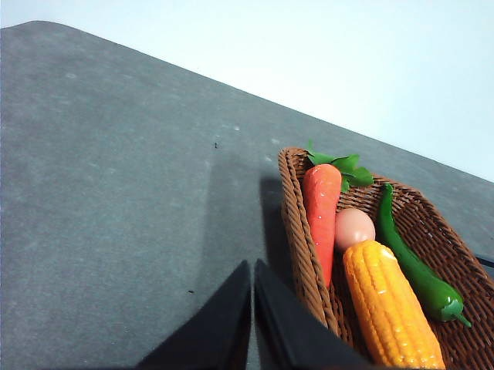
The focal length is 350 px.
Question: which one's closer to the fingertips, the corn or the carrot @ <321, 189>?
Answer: corn

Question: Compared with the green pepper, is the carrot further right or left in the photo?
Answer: left

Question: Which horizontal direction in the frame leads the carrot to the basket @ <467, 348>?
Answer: right

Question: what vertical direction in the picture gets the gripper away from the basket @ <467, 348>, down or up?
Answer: up

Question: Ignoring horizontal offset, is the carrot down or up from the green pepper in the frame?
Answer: up

